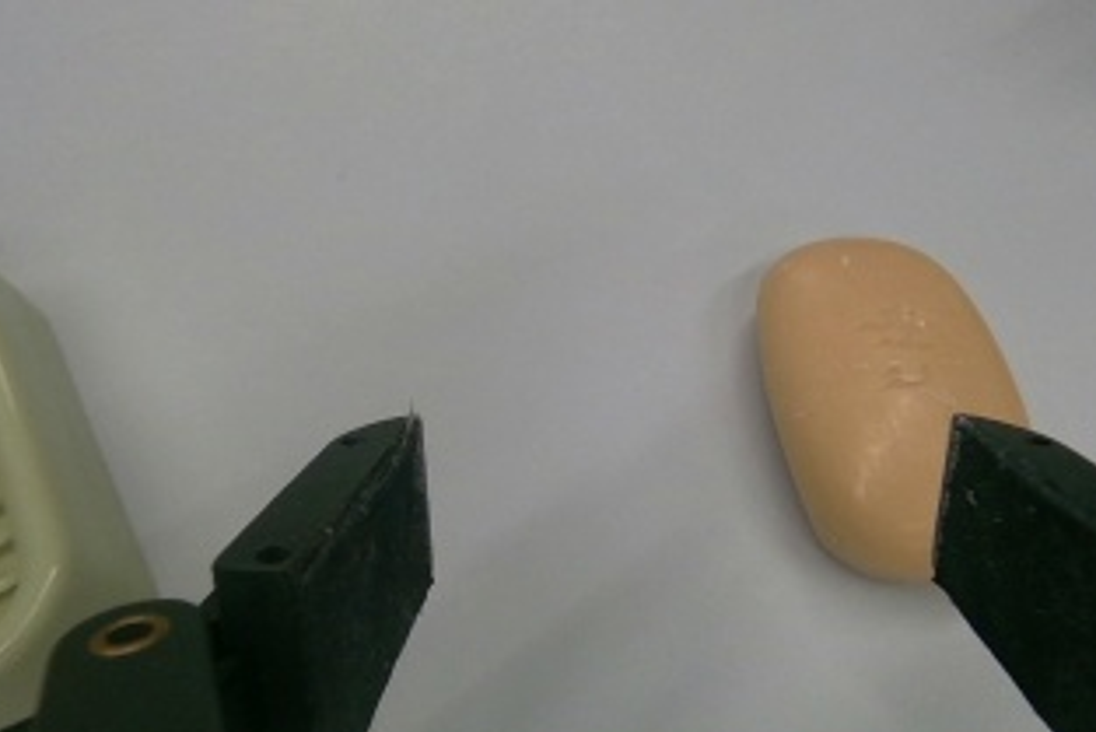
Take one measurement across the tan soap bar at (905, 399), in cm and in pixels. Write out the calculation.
True size: about 5.4 cm
Opposite edges: (781, 441), (1006, 366)
Size in the image = sqrt((1006 - 781)^2 + (441 - 366)^2) = 237 px
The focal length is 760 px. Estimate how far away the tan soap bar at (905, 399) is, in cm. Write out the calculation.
Depth = focal length * true size / size in the image = 760 * 5.4 / 237 = 17.3 cm
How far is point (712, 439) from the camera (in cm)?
18.3
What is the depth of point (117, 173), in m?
0.220
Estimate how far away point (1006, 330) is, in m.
0.206
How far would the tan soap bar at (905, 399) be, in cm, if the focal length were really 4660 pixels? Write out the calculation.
Depth = focal length * true size / size in the image = 4660 * 5.4 / 237 = 106.2 cm
